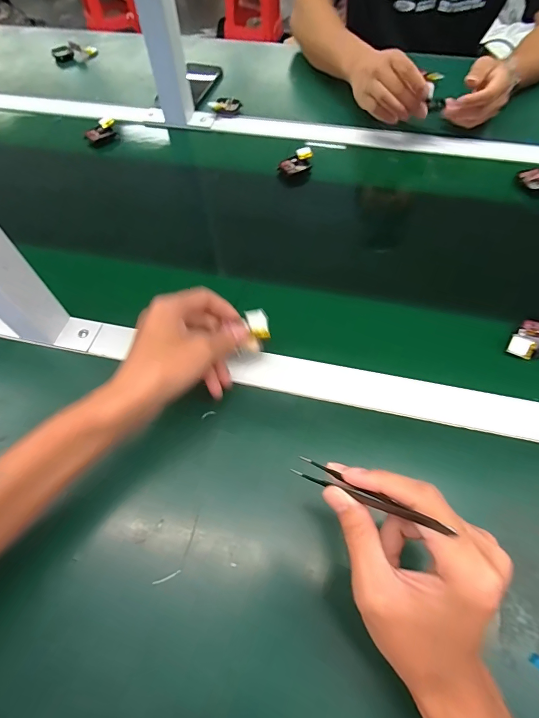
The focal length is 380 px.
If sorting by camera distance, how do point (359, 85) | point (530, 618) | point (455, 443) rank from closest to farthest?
point (530, 618)
point (455, 443)
point (359, 85)

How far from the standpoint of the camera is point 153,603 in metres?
0.289

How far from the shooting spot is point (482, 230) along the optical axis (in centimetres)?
72.7

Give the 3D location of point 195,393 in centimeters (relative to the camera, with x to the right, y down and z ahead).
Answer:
(-7.3, 3.4, 36.9)

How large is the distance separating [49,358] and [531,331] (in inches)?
20.09

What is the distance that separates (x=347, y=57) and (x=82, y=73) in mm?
534

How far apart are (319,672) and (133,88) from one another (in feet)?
2.996

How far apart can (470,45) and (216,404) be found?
962 millimetres

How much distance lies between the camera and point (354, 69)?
582 mm

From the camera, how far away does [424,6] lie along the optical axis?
75.1 cm

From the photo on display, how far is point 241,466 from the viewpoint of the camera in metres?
0.343

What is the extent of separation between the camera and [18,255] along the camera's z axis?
1.109ft

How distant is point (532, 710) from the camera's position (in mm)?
257

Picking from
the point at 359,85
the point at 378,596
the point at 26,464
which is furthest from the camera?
the point at 359,85

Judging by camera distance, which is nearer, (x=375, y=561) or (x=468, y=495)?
(x=375, y=561)

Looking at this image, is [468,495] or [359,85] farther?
[359,85]

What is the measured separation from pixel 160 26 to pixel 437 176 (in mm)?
460

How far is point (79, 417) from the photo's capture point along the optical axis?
26.6 cm

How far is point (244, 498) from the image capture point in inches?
12.91

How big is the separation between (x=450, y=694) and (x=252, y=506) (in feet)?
0.570

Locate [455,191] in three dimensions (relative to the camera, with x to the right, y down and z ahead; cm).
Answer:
(30.5, -27.4, 61.7)

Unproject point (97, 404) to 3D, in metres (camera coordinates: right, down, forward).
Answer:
(-0.125, 0.033, 0.274)
